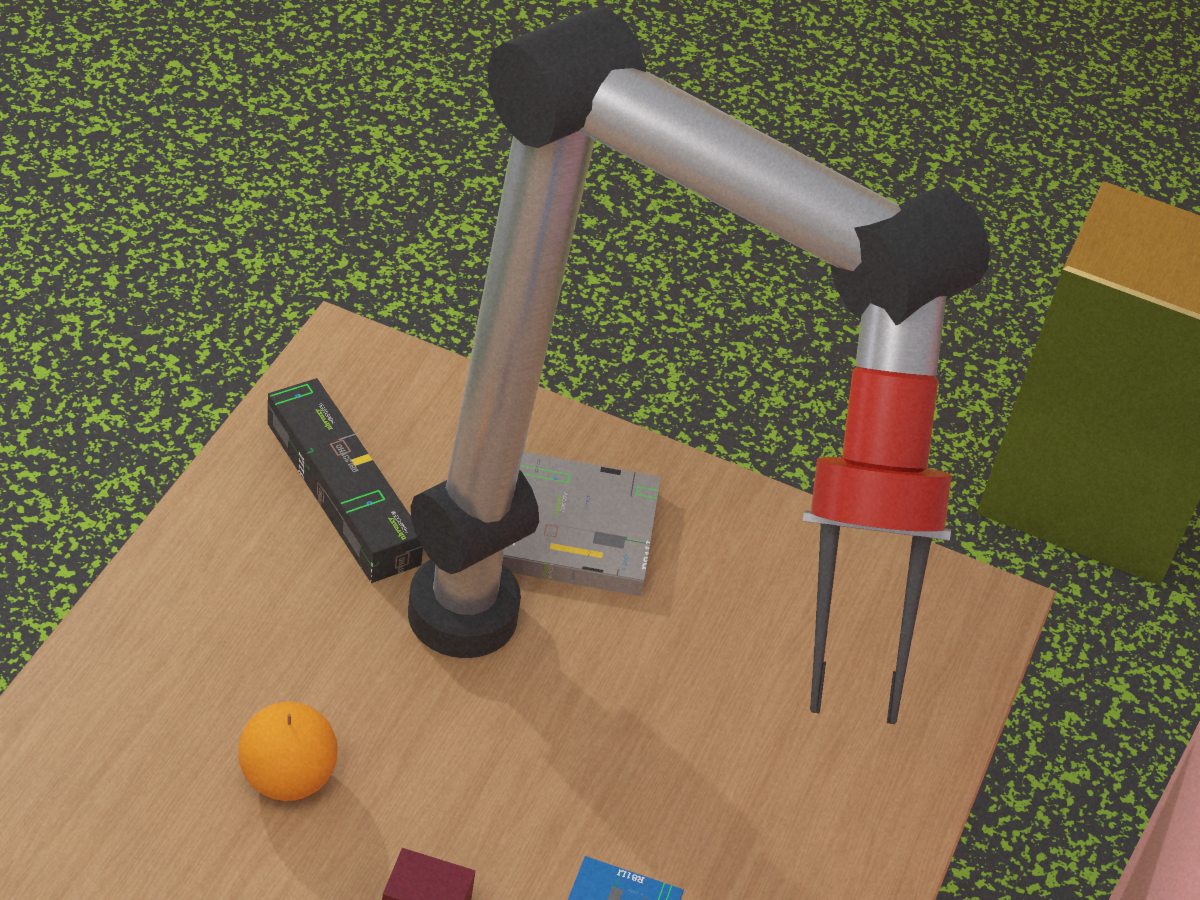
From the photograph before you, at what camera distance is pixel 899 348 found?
54.99 inches

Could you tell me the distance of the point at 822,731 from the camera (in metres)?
1.79

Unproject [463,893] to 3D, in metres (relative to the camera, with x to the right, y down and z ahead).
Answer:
(-0.096, 0.311, 1.605)

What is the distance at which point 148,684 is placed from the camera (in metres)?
1.74

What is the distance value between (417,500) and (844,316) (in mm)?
1539

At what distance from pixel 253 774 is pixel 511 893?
0.673 ft

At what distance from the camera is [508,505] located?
67.19 inches

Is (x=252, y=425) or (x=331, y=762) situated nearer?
(x=331, y=762)

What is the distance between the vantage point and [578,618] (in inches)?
72.38

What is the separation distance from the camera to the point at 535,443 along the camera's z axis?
1968 millimetres

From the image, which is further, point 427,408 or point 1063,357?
point 1063,357

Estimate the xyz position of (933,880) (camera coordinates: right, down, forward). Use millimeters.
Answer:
(249, 321, 1704)

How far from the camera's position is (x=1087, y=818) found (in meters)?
2.62

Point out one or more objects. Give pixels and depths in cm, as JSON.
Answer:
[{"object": "box", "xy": [344, 480], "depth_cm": 186.0}]

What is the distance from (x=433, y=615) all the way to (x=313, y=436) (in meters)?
0.21

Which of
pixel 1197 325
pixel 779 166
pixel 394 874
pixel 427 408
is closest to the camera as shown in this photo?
pixel 779 166

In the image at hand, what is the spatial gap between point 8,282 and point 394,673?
56.68 inches

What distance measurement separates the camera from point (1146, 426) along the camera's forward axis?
2.73 m
